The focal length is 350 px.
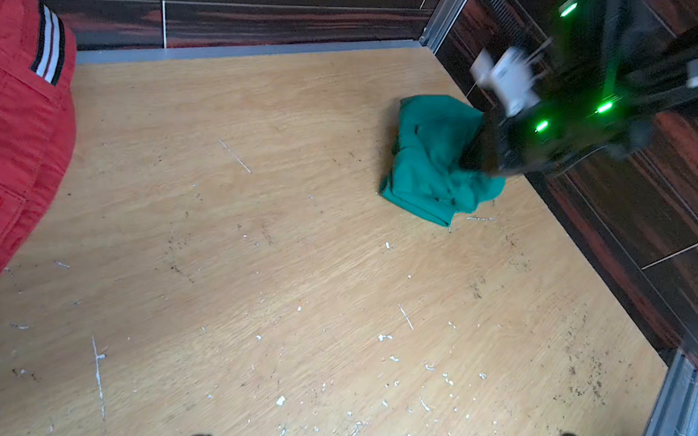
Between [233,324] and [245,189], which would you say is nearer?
[233,324]

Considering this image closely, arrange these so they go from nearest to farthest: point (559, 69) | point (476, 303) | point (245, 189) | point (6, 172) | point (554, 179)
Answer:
point (6, 172) < point (559, 69) < point (245, 189) < point (476, 303) < point (554, 179)

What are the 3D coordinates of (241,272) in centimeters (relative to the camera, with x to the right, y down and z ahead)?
(-10.5, 5.2, 35.0)

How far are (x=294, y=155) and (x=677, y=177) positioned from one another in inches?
22.52

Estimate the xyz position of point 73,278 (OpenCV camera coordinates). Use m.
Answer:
(-0.222, 0.048, 0.294)

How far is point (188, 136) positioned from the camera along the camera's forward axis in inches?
16.17

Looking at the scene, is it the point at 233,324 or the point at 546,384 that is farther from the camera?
the point at 546,384

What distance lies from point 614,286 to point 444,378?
45.5 centimetres

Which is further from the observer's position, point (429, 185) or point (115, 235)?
point (429, 185)

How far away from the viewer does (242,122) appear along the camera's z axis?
454 millimetres

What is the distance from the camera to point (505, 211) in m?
0.581

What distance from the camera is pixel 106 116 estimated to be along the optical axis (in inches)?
15.10

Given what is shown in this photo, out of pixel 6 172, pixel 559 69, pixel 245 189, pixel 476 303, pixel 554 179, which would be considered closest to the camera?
pixel 6 172

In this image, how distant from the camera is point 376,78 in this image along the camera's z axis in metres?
0.629

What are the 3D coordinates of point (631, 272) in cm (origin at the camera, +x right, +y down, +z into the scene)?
(50.1, 9.1, 58.2)

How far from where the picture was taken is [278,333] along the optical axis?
1.087 feet

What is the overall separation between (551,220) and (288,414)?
1.845 ft

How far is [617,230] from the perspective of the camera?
1.913 ft

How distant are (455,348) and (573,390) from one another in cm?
19.2

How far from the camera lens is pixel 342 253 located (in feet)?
1.337

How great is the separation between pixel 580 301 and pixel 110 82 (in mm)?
697

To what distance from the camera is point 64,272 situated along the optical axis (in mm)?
294

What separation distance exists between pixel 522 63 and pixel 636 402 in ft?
1.591
